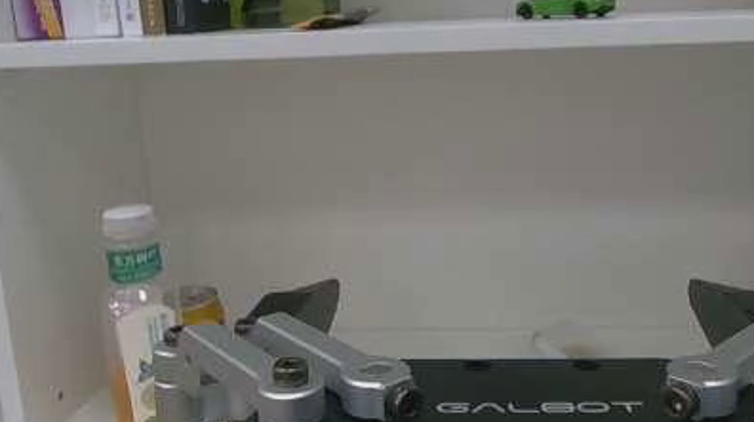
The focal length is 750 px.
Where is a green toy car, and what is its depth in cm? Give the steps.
Location: (568, 4)
Edge pixels: (516, 4), (615, 1)
Span in pixels = √((615 − 516)² + (4 − 1)²) = 99 px
Physical span ≈ 8.1 cm
Distance from the camera = focal length × physical span / span in pixels = 750 × 8.1 / 99 = 61.4 cm
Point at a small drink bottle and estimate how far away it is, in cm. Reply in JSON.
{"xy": [136, 322], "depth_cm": 60.5}
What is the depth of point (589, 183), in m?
0.794
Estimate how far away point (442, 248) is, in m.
0.819
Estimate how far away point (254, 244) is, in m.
0.835
